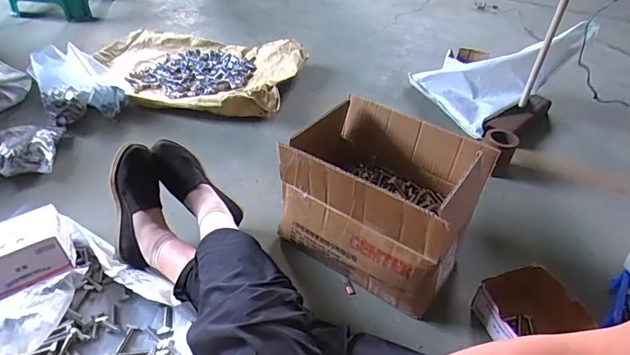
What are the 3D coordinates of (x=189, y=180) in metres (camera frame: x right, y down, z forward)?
(-0.264, 0.006, 0.868)

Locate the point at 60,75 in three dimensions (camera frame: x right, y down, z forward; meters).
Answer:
(-0.741, -0.298, 1.199)

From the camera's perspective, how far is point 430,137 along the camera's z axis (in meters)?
0.833

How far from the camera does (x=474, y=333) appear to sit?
0.764m

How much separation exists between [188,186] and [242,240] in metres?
0.249

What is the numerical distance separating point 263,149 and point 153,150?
0.369m

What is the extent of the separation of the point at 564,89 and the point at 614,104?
18.7 cm

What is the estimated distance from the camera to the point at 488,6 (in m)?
2.344

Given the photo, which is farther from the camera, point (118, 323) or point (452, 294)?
point (452, 294)

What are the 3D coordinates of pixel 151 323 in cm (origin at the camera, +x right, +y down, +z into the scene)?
(-29.8, 26.5, 75.1)

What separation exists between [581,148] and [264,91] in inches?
38.95

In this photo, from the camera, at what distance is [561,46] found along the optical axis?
124.1 centimetres

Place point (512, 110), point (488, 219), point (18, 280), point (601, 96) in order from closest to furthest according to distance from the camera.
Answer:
point (18, 280), point (488, 219), point (512, 110), point (601, 96)

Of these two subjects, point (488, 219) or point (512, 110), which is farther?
point (512, 110)

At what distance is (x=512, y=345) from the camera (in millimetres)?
354

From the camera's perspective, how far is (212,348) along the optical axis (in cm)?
46.5

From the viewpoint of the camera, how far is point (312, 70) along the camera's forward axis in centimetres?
153.6

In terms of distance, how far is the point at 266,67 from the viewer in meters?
1.537

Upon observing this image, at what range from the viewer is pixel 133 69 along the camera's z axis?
150.0cm

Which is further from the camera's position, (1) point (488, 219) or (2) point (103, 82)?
(2) point (103, 82)

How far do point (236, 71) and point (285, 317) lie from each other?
1205 mm

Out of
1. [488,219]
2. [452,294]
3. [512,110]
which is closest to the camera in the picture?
[452,294]

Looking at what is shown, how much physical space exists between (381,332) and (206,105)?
33.45 inches
